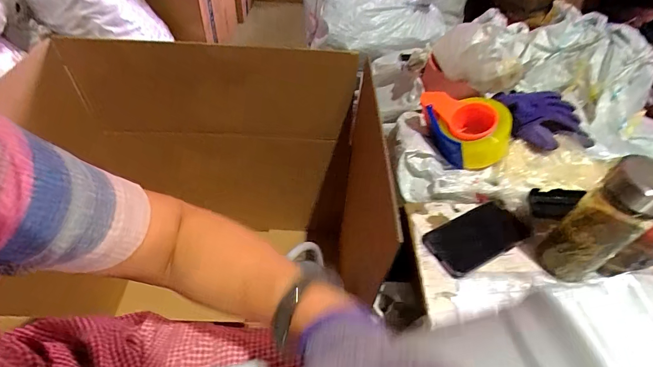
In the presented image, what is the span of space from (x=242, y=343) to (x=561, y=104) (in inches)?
26.34

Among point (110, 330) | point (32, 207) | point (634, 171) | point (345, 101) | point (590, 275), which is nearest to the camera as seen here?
point (32, 207)

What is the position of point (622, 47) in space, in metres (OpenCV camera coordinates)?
(0.807, -0.372, 0.980)

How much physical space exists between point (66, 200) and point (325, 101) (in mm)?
1036

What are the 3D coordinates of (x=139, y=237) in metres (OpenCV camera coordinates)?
(-0.154, 0.045, 0.296)

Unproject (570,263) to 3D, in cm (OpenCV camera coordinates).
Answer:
(34.3, 11.2, 50.5)

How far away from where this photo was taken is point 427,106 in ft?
2.183

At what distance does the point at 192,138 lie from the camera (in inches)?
39.01

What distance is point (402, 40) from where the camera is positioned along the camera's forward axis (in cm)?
92.2

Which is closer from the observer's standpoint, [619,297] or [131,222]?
[131,222]

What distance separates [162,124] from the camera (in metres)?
0.963

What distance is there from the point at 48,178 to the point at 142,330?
313 millimetres

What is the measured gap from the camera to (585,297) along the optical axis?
0.501m

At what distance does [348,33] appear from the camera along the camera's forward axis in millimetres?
962

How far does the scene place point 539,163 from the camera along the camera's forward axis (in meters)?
0.616

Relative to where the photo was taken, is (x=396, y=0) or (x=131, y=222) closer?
(x=131, y=222)

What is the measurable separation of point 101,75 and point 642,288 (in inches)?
44.70

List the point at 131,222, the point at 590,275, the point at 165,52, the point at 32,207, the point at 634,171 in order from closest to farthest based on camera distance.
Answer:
1. the point at 32,207
2. the point at 131,222
3. the point at 634,171
4. the point at 590,275
5. the point at 165,52

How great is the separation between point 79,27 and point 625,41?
1787mm

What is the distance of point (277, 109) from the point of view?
1.403 metres

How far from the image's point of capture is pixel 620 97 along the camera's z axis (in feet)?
2.404

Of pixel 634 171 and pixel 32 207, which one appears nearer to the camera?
pixel 32 207

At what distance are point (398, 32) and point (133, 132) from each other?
75.6cm
